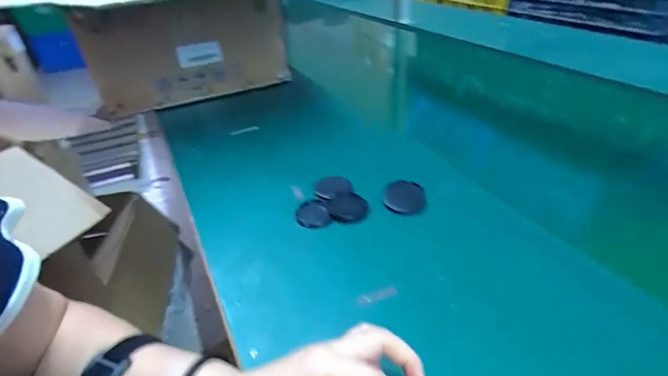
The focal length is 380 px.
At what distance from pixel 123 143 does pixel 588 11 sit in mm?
2374

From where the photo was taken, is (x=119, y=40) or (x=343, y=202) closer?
(x=343, y=202)

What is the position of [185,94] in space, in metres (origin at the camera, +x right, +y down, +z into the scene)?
(-0.313, -0.197, 0.806)

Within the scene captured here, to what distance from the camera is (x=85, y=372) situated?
0.948 feet

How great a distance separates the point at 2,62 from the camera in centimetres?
142.1

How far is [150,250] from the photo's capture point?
1203 mm

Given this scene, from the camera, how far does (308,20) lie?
2.27 m

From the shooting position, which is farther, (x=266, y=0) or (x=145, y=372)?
(x=266, y=0)

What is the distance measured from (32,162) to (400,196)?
0.55 m

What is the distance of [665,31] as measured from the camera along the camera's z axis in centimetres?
159.4

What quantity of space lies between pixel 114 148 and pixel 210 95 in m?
1.60

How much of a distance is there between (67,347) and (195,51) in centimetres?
63.5

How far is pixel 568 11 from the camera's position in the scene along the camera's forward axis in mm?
1691

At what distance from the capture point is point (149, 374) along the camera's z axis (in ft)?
0.93

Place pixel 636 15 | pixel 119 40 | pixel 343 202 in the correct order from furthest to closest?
pixel 636 15 → pixel 119 40 → pixel 343 202

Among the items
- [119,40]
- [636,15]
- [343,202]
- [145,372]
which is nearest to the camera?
[145,372]

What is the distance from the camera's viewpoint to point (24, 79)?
146.9 cm

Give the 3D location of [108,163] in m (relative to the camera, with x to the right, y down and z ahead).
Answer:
(-1.218, -0.131, 2.076)

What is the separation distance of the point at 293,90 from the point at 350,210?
1.725 feet

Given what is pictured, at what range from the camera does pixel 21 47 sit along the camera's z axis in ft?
5.08

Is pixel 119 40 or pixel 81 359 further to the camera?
pixel 119 40

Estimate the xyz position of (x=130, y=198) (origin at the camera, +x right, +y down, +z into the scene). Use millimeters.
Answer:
(-608, 33, 1144)

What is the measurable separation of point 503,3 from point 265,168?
6.893 ft
